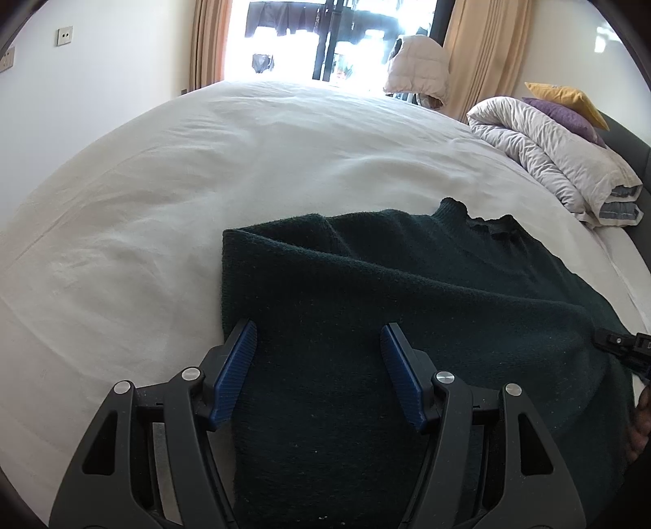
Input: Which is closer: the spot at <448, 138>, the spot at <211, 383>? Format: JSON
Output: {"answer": "spot at <211, 383>"}
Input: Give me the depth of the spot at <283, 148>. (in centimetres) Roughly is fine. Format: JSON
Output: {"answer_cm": 25}
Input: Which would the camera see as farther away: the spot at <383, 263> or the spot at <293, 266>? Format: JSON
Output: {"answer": "spot at <383, 263>"}
